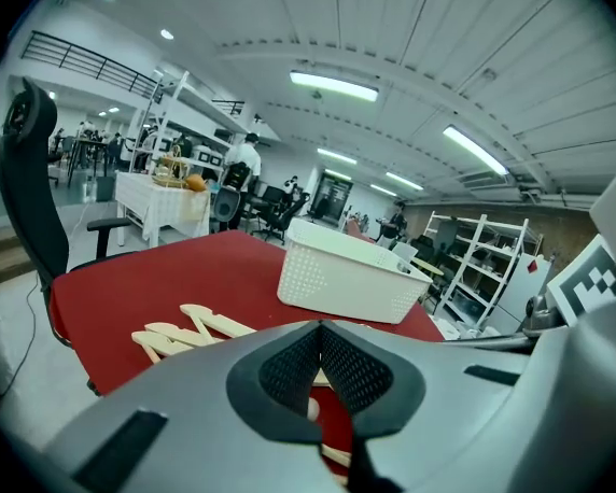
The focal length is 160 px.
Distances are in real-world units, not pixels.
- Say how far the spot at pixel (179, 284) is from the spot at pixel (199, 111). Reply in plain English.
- 3167 mm or so.
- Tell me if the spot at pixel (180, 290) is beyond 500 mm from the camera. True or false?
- False
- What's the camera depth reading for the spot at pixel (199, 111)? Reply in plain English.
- Approximately 1913 mm.
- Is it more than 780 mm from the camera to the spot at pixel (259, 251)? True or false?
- False
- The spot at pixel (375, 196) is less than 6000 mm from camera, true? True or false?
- True
